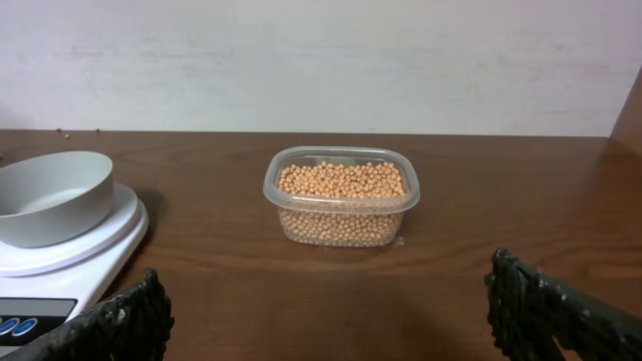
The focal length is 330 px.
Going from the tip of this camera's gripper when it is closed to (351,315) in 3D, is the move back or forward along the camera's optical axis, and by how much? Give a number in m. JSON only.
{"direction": "forward", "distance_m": 0.189}

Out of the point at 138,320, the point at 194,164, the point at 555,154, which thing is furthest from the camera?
the point at 555,154

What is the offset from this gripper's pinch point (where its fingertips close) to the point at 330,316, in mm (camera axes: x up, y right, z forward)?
(-85, 11, 188)

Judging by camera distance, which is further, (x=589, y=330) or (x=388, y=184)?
(x=388, y=184)

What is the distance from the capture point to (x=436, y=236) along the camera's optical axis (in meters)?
0.373

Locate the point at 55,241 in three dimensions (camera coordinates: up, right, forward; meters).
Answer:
(-0.057, -0.240, 0.294)

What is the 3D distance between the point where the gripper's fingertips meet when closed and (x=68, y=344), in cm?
5.8

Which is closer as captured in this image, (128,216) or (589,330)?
(589,330)

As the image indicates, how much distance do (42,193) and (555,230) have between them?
0.585 m

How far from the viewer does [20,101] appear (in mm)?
600

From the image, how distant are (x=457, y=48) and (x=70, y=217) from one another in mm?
579

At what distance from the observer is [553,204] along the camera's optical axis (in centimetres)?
43.0

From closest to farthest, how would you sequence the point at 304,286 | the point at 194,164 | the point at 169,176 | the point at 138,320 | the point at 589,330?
the point at 589,330
the point at 138,320
the point at 304,286
the point at 169,176
the point at 194,164

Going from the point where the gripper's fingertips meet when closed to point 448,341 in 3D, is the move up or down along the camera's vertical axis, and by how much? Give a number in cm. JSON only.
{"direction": "down", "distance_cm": 9.8}

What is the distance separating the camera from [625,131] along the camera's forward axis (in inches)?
23.10

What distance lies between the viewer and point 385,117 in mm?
604

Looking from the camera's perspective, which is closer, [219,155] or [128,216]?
[128,216]

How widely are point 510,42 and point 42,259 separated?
2.245 ft

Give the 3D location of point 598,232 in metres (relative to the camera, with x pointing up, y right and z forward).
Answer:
(-0.063, 0.331, 0.380)

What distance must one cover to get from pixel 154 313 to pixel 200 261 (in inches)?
10.01

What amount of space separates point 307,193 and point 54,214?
0.228 m

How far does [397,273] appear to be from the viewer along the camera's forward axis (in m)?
0.324

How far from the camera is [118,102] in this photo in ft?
1.960

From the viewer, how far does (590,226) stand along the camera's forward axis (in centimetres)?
38.9

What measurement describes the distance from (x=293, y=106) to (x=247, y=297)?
1.259 ft

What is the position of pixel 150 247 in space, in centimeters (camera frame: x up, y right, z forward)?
(-7.5, -18.2, 35.3)

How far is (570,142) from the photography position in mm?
598
